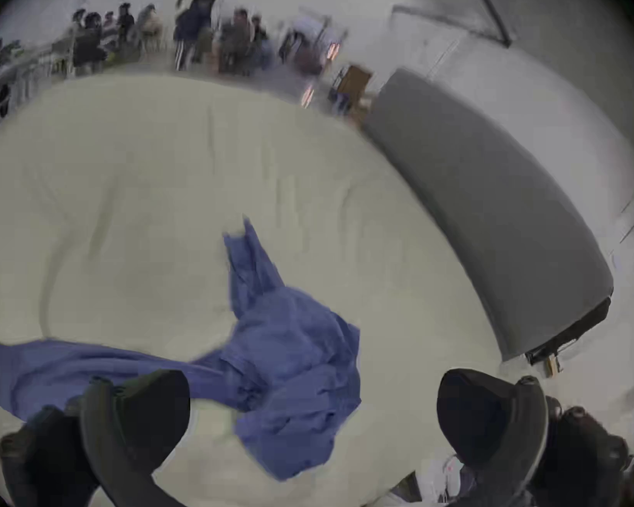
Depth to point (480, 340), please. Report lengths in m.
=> 0.542 m or so.
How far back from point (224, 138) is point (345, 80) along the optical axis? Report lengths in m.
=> That's about 3.604 m.
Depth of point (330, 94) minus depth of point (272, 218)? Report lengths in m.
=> Roughly 4.157 m farther from the camera.
